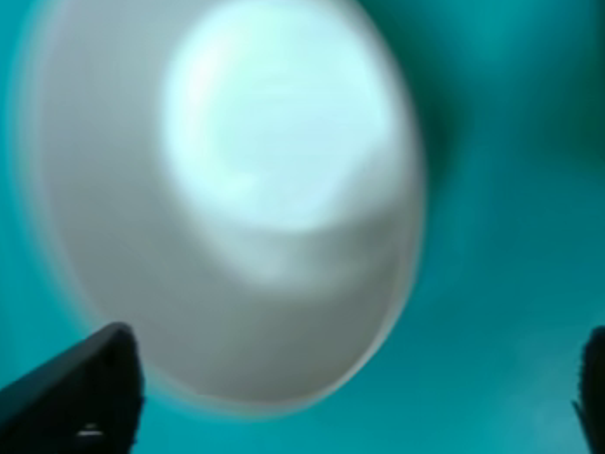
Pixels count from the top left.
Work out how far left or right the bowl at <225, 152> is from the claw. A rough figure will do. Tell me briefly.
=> About 4 centimetres left.
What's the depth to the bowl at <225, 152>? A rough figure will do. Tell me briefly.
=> Roughly 17 centimetres from the viewpoint.
